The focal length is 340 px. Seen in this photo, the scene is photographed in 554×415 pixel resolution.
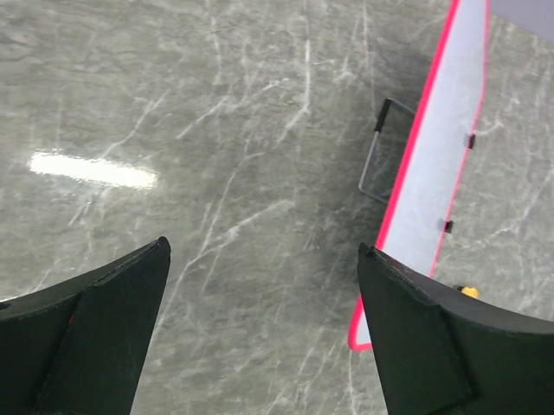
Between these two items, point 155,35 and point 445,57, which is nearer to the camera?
point 445,57

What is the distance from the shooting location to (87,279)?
0.097m

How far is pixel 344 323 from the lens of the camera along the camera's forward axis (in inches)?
18.88

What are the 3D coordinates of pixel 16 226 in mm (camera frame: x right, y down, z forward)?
(-264, 17, 342)

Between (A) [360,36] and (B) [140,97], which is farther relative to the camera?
(A) [360,36]

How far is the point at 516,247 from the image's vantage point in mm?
616

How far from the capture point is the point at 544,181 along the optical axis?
65.0cm

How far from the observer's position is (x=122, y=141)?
1.239ft

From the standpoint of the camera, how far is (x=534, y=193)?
0.637 metres

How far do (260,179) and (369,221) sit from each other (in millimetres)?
177

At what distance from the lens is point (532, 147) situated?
63.8cm

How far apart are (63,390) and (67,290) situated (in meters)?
0.025

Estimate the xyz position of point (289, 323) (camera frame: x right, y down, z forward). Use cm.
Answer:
(1.8, 15.1, 44.8)

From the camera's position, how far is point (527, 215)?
629mm

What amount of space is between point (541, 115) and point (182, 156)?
683 mm

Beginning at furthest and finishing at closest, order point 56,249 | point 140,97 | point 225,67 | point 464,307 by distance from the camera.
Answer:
point 225,67, point 140,97, point 56,249, point 464,307

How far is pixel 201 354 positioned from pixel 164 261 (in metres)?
0.306

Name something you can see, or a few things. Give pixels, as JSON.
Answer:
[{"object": "thin wire stand", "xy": [380, 118]}]
